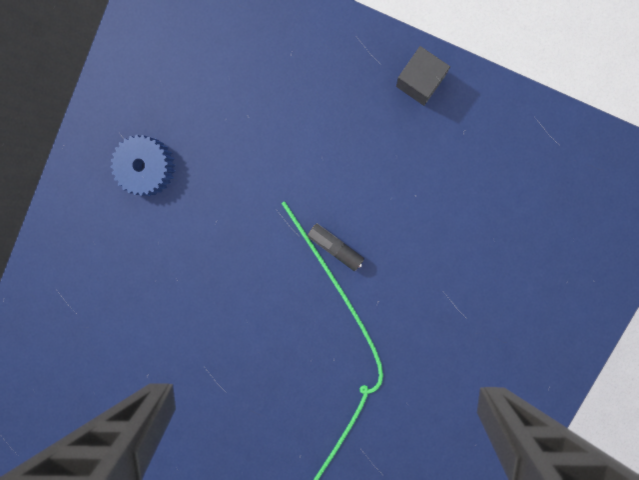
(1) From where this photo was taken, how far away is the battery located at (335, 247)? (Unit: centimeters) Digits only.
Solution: 36.9
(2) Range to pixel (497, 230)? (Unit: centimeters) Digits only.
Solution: 36.6
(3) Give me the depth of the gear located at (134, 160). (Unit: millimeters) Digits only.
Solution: 382
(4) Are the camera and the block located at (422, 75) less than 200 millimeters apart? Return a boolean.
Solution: False
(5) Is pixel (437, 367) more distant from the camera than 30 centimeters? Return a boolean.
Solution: True
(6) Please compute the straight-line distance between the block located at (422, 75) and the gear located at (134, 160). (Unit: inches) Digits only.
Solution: 9.7
